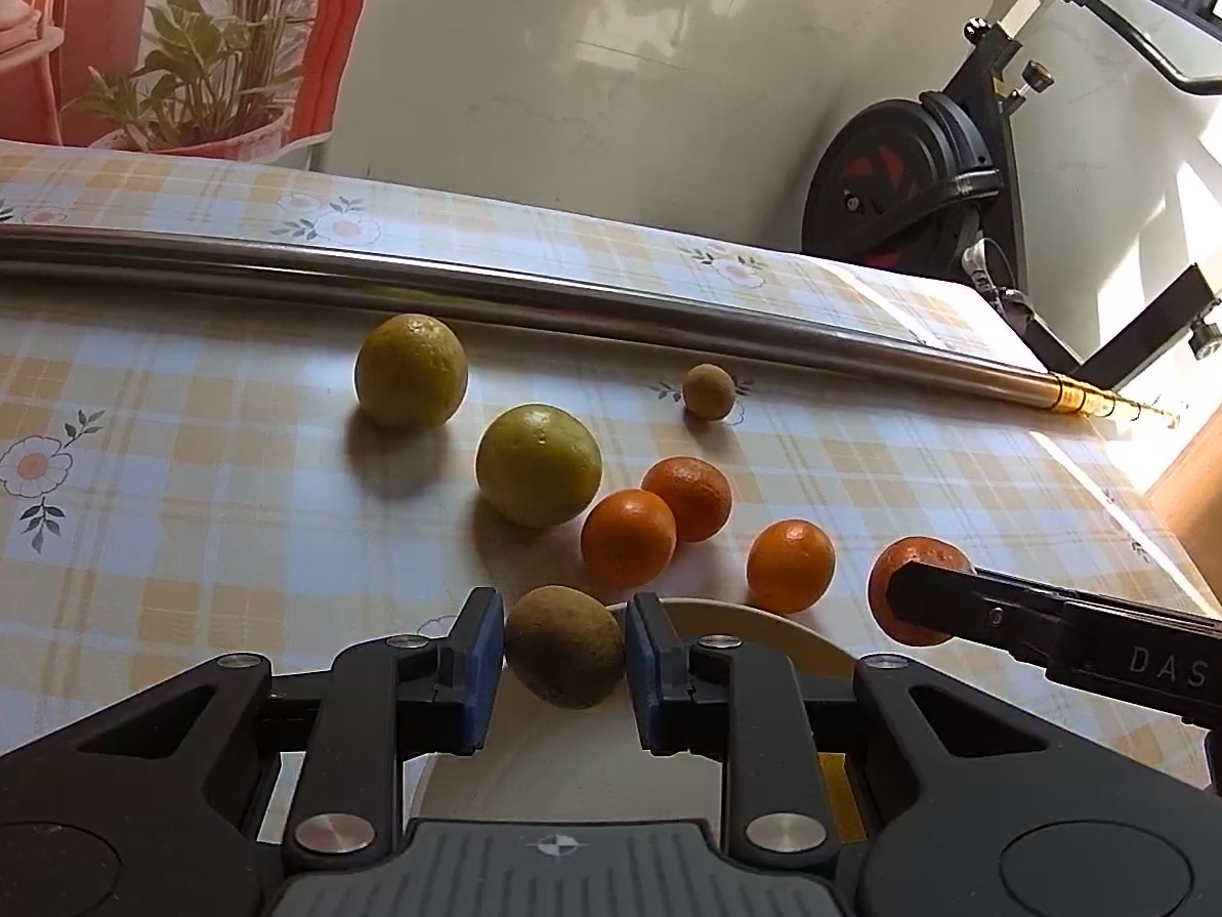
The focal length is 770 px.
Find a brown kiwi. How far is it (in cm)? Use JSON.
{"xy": [563, 645], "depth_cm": 13.3}
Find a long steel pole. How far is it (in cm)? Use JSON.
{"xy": [368, 278], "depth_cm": 34.7}
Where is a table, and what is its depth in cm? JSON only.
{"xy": [60, 553], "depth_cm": 22.0}
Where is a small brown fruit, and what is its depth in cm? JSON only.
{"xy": [710, 390], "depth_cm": 37.0}
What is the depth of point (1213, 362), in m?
0.70
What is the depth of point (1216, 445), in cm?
45.6
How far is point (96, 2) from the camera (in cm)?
65.9
